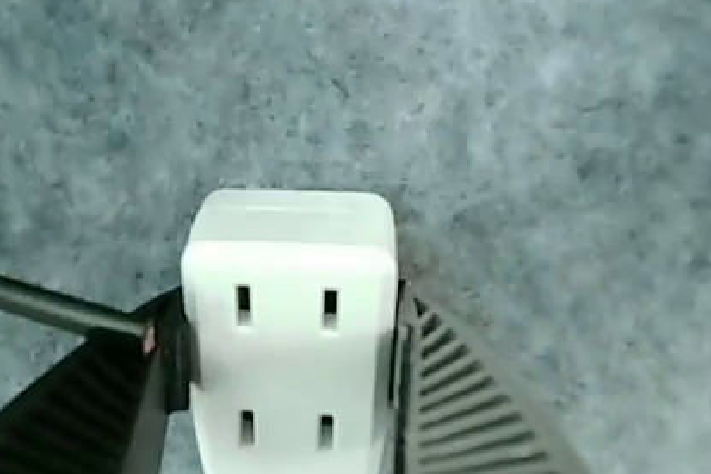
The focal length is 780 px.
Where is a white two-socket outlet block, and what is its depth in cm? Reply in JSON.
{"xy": [290, 271], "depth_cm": 10.5}
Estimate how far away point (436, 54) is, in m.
0.097
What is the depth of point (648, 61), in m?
0.099
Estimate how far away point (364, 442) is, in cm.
12.3
